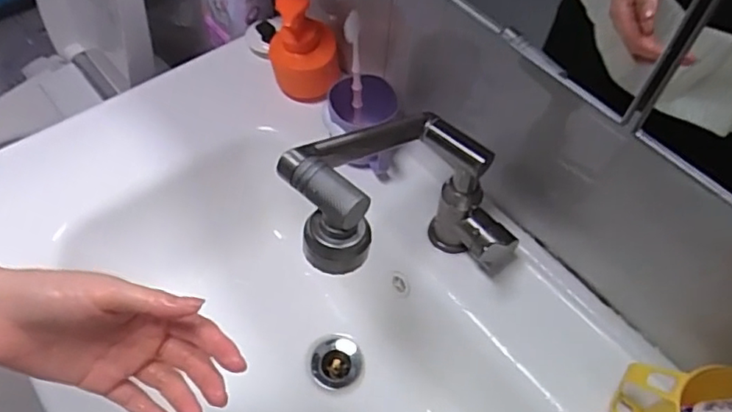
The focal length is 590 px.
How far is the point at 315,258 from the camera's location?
0.413 metres

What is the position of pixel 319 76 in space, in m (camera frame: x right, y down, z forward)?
(-0.056, -0.155, 0.698)

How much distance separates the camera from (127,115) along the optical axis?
2.299ft

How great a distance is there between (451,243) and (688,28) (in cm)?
38.7

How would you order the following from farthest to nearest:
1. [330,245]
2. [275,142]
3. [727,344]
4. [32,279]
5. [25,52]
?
[25,52] → [275,142] → [727,344] → [330,245] → [32,279]

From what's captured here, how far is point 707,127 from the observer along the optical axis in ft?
2.293

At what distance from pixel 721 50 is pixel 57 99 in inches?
46.91

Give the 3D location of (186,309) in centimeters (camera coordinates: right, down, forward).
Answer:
(-10.1, 5.8, 32.6)

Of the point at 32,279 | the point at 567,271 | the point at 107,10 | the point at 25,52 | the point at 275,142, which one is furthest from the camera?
the point at 25,52

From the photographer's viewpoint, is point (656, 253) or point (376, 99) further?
point (376, 99)

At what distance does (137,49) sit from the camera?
998 mm

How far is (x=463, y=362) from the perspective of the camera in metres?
0.602

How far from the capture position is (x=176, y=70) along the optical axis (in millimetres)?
740

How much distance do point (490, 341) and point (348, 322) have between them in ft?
0.589

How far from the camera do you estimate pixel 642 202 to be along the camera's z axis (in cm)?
55.9

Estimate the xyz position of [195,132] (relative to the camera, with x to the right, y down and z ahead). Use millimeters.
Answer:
(-212, -92, 723)

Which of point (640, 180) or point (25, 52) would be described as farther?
point (25, 52)

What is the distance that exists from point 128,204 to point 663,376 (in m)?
0.574

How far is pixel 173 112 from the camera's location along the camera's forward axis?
72.3cm

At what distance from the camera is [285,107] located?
0.752 meters

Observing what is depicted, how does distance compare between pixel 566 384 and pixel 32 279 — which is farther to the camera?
pixel 566 384

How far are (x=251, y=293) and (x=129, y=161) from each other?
0.701 feet

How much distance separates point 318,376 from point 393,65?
0.385 m
